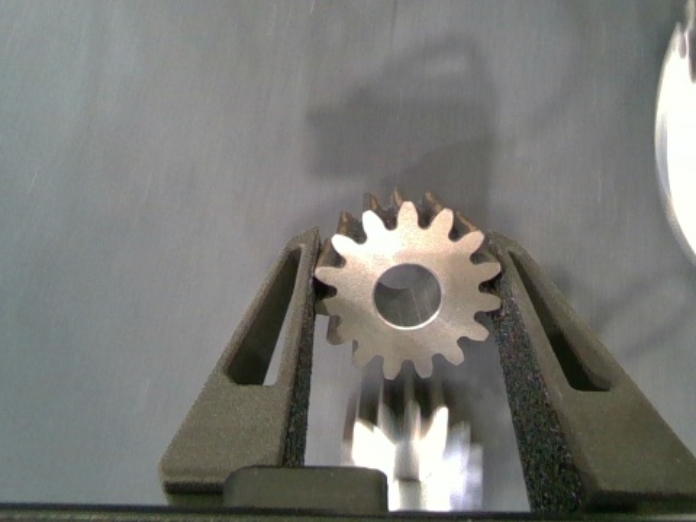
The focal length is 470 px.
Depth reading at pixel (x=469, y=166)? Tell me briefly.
About 16.0 centimetres from the camera.
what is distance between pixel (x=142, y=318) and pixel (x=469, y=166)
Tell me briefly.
Somewhere around 13.7 centimetres.
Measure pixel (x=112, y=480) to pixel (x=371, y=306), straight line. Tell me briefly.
My estimate is 17.5 centimetres.
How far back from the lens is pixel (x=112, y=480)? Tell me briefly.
Close to 21.1 centimetres.
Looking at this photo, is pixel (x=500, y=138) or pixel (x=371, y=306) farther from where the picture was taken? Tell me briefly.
Pixel (x=500, y=138) is further away.
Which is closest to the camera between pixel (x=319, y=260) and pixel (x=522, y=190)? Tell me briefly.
Pixel (x=319, y=260).
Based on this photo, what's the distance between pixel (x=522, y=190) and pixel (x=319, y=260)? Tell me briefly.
Approximately 8.9 centimetres.
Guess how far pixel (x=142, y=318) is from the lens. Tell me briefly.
It's about 18.7 centimetres away.
